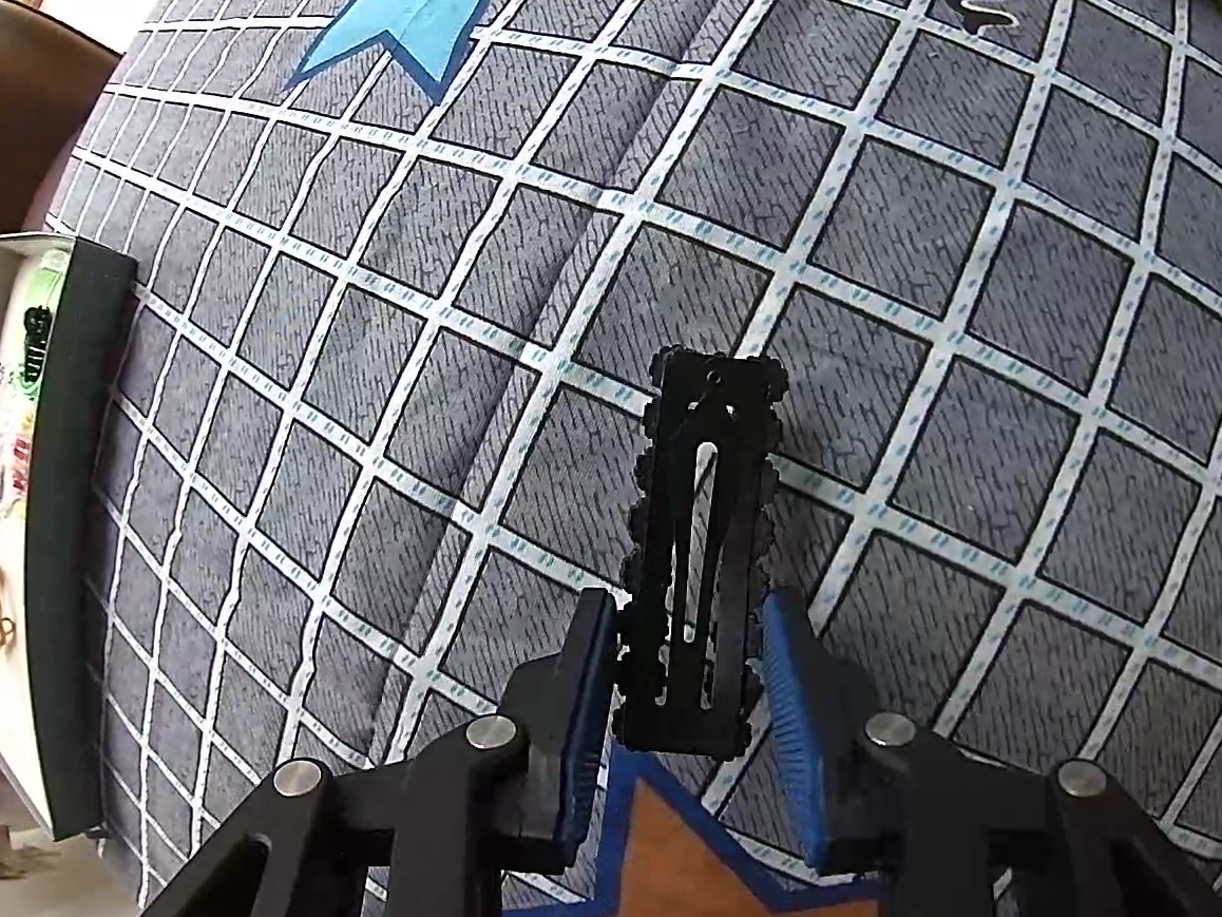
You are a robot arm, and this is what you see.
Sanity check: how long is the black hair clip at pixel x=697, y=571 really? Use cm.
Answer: 7.7 cm.
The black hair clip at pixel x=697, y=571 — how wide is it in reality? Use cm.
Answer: 2.4 cm.
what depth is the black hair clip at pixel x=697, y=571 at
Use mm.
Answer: 125 mm.
